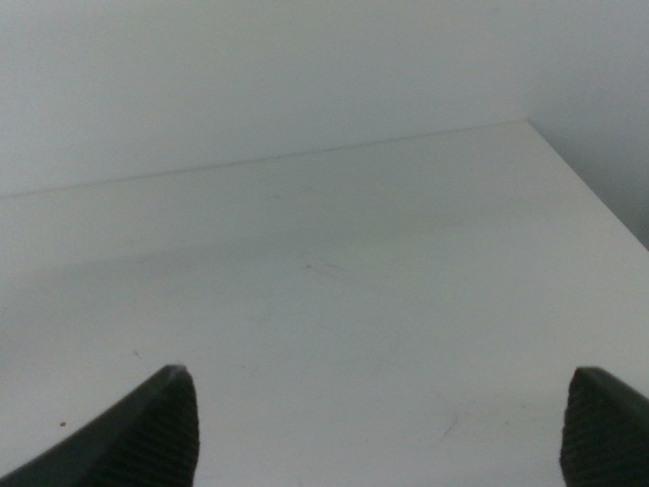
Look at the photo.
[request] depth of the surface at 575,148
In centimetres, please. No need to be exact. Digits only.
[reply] 66
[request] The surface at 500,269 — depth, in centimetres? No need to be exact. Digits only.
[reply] 42
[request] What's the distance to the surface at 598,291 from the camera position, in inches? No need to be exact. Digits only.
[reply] 15
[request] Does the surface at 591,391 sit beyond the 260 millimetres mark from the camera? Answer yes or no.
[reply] no
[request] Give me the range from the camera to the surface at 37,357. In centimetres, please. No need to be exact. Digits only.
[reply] 41
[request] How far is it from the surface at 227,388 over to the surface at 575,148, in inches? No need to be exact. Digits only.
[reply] 19
